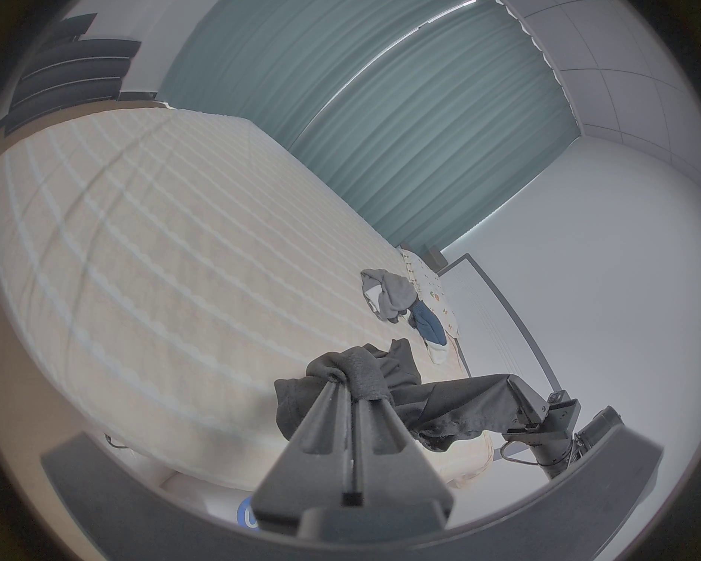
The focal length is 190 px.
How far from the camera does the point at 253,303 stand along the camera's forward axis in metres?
0.340

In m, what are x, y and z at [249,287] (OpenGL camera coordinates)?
(-0.197, -0.014, -0.352)

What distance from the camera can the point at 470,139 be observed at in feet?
4.053

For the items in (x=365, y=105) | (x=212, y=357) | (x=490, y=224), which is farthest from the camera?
(x=490, y=224)

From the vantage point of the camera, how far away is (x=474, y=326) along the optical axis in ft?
3.772

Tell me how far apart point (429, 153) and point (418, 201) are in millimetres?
433

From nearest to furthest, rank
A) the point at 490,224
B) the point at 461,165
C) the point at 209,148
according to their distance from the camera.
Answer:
the point at 209,148 < the point at 461,165 < the point at 490,224

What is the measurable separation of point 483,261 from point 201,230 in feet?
5.833

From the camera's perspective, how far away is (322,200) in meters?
0.976

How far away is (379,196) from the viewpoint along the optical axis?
5.259 feet

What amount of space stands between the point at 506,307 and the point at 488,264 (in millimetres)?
446

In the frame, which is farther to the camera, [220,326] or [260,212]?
[260,212]

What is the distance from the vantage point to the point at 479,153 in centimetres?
129.5

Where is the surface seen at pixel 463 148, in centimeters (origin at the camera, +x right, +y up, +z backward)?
(95.9, 111.7, -129.0)

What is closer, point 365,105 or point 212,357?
point 212,357

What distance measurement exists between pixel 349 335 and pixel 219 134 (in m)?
0.944

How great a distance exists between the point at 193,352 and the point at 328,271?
0.436 metres

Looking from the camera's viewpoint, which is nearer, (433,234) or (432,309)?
(432,309)

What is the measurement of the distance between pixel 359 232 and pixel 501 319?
1055 millimetres

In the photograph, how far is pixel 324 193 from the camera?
109.7 cm

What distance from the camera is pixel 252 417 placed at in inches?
8.63

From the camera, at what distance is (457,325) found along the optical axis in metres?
1.228

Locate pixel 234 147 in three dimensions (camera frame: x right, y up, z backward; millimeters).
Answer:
(-476, 544, -622)
